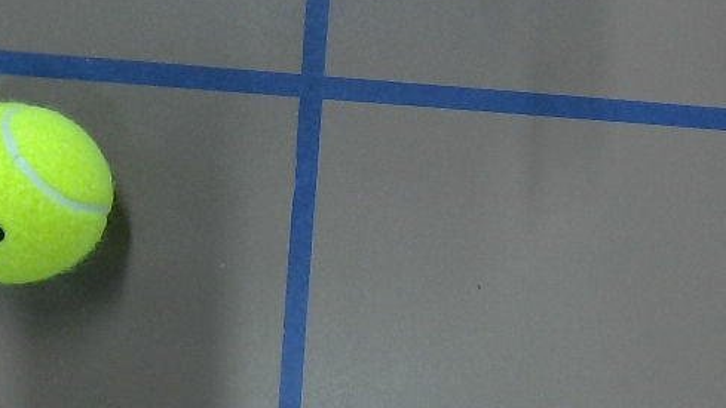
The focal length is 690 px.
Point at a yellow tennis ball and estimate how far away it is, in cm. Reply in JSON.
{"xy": [15, 181], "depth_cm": 23.8}
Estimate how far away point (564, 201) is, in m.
0.314
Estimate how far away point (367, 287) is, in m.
0.310
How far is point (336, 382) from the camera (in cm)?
31.2
